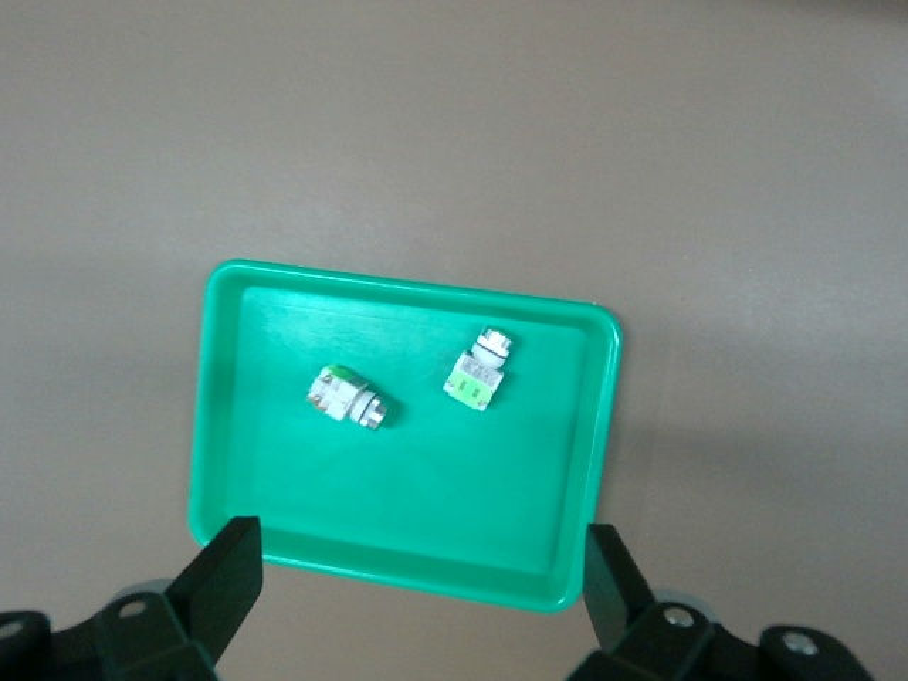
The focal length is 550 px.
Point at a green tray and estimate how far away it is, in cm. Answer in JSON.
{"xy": [412, 546], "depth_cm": 47.9}
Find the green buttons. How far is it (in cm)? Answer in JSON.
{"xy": [344, 397], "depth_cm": 43.5}
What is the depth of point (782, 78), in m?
0.42
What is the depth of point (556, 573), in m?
0.46
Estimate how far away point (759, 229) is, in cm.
43.0
